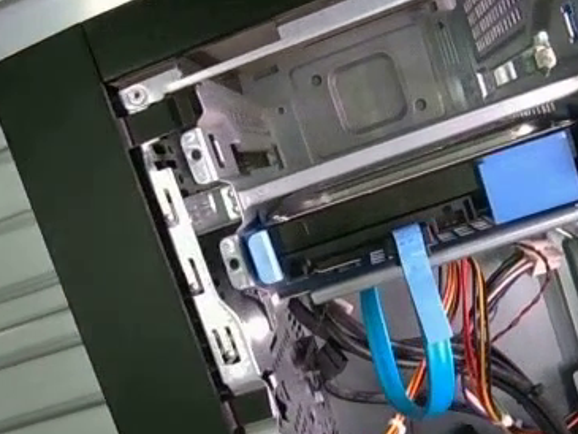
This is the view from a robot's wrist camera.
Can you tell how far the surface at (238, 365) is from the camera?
Maybe 192 mm.
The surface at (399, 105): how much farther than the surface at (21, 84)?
By about 155 mm.
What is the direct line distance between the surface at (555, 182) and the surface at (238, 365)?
Approximately 109 mm.
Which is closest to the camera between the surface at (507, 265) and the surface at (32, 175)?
It's the surface at (32, 175).
